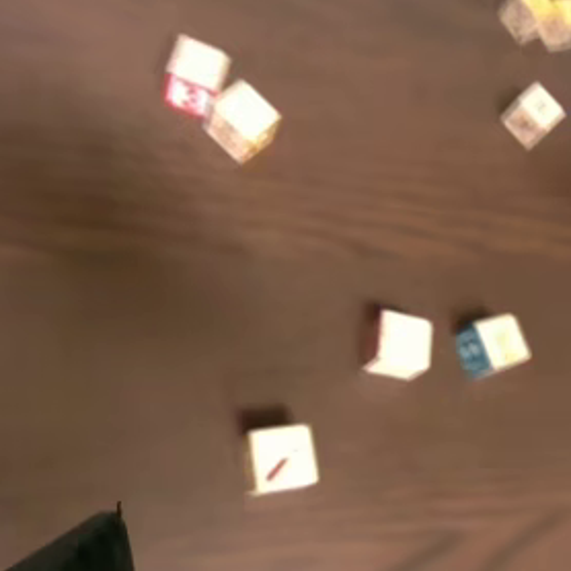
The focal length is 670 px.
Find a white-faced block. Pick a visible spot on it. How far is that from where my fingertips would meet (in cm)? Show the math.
Where the fingertips would meet: pixel (373, 550), depth ≈ 9.5 cm
White-faced block: pixel (284, 467), depth ≈ 34.2 cm
Ahead = object depth - fingertip depth = 34.2 - 9.5 = 24.7 cm
Right of the fingertips ≈ -4.8 cm
Down from the fingertips ≈ 4.5 cm
Distance = √(ahead² + right² + down²) = √(24.7² + (-4.8)² + 4.5²) = 25.6 cm
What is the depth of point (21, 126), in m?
0.379
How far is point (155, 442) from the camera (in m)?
0.350
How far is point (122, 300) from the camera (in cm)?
36.8
